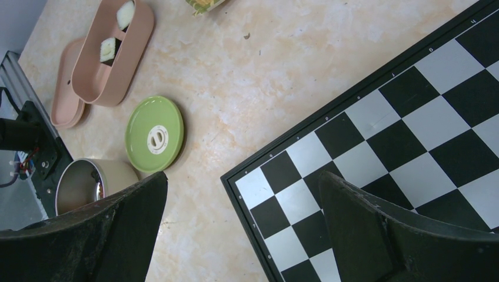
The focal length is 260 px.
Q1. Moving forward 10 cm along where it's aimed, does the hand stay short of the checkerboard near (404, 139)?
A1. Nope

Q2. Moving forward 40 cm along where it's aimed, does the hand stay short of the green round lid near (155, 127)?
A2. Nope

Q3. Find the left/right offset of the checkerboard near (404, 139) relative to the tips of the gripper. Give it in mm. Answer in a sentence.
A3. The lateral offset of the checkerboard near (404, 139) from the gripper fingertips is 142 mm right.

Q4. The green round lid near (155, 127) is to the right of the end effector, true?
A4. Nope

